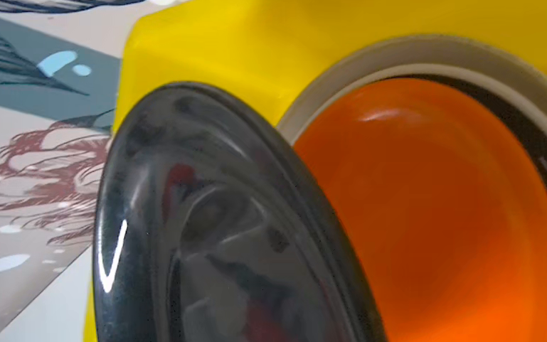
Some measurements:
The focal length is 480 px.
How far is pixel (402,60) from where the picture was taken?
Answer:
Somewhere near 7.3 in.
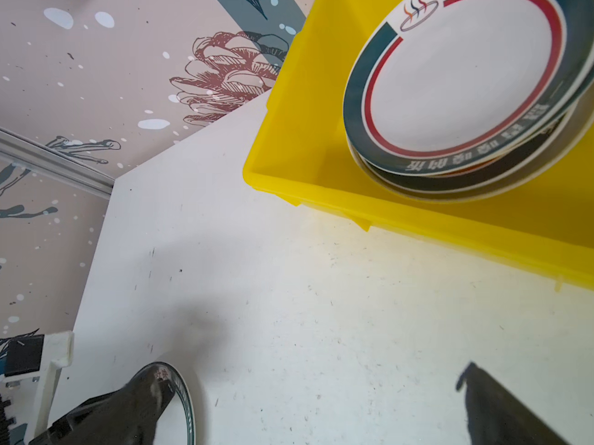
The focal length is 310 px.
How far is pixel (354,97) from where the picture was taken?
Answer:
Somewhere near 11.1 in.
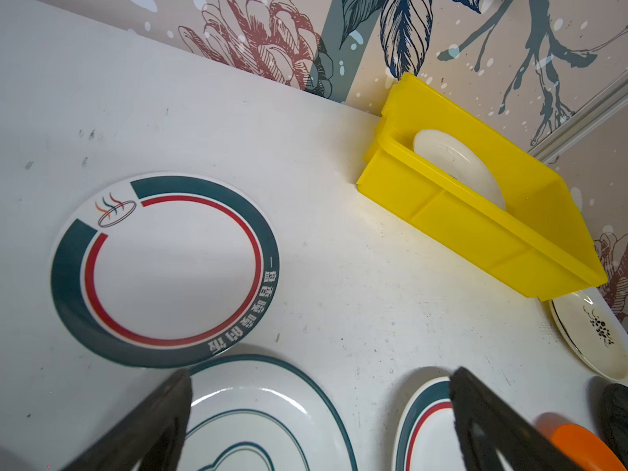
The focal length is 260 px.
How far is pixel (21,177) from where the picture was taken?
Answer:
Somewhere near 9.5 in.
